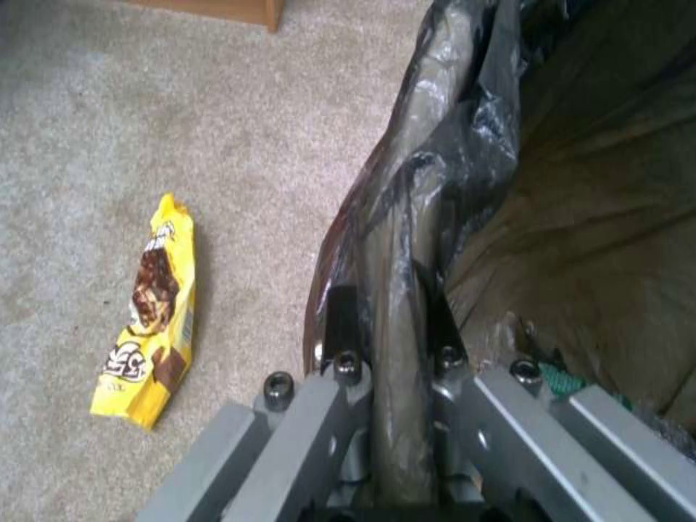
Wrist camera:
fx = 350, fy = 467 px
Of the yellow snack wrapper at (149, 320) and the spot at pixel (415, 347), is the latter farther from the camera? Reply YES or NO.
NO
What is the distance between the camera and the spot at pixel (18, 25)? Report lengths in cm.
53.2 cm
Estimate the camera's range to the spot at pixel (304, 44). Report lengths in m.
0.583 m
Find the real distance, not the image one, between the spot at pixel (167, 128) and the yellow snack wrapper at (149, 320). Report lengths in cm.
25.1 cm
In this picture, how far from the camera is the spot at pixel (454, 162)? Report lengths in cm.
10.8 cm
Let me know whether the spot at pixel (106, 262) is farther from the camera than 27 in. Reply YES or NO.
NO
